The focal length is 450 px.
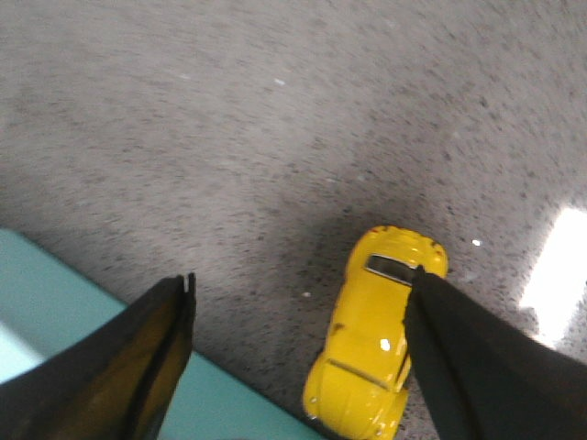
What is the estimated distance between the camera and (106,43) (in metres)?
0.34

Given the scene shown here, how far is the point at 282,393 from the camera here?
251mm

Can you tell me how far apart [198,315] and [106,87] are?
0.18 metres

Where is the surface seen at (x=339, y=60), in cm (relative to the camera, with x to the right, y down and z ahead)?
(2.7, -8.3, 27.0)

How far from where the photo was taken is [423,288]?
0.10 meters

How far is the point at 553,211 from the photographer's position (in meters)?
0.22

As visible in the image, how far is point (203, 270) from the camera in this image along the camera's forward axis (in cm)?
28.0

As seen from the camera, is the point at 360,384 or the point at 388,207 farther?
the point at 388,207

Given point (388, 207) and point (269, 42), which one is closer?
point (388, 207)

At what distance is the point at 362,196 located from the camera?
253 mm

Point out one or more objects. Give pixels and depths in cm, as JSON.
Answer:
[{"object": "beetle", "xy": [371, 345], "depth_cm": 19.9}]

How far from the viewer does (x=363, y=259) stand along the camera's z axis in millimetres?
221

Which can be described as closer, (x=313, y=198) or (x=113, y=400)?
(x=113, y=400)

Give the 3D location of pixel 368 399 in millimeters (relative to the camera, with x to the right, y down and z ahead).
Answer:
(33, 89, 201)

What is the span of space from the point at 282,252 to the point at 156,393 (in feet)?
0.58

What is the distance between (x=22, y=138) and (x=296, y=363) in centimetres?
27.0

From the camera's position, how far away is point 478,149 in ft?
0.77

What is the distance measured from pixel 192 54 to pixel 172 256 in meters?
0.14
